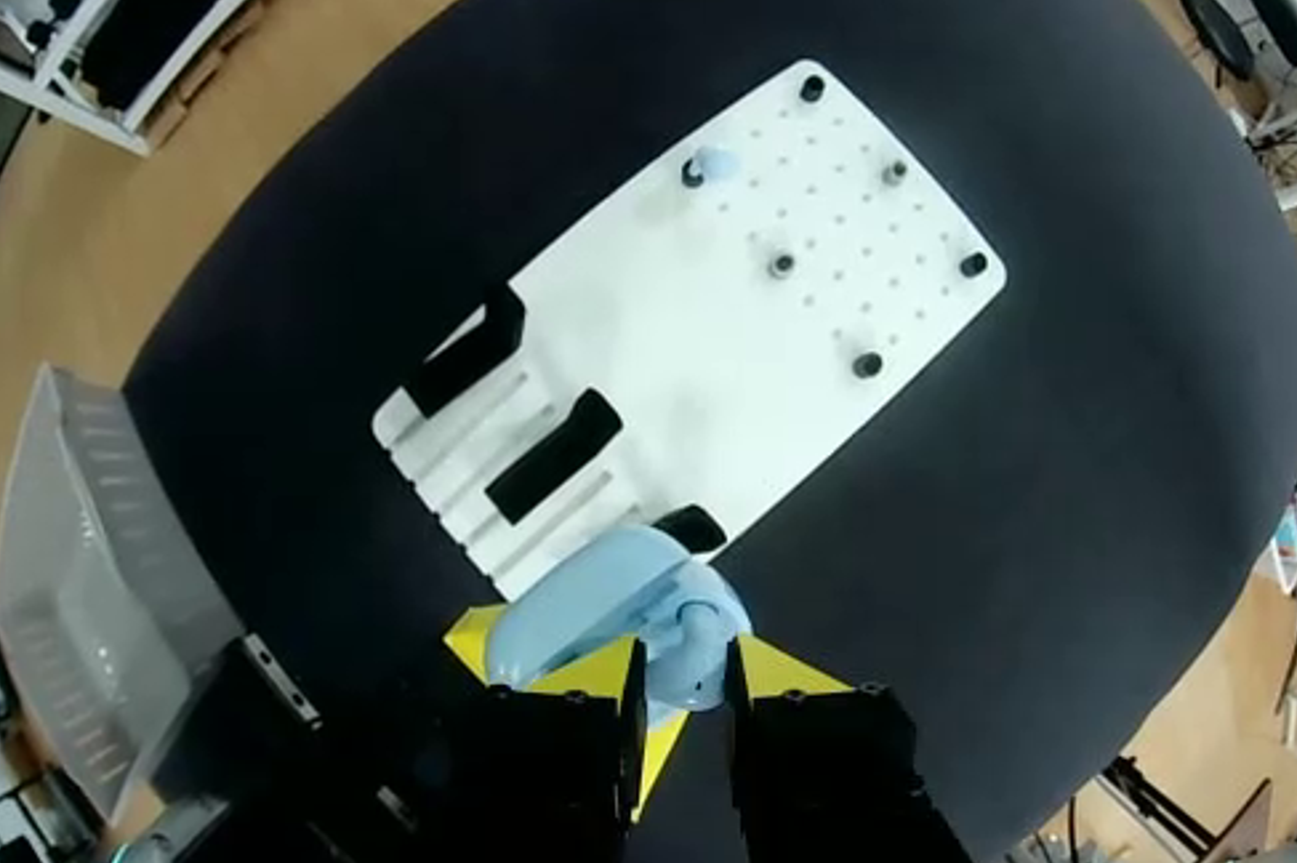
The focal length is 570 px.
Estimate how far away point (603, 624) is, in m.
0.109
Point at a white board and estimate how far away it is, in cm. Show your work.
Pixel: (725, 360)
Edges: (578, 224), (799, 480)
Apparent size = sqrt((799 - 578)^2 + (480 - 224)^2) = 338 px
Physical size: about 15.8 cm
Distance from the camera = focal length * physical size / apparent size = 570 * 15.8 / 338 = 26.6 cm
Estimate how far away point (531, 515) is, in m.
0.249
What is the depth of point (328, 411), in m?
0.248
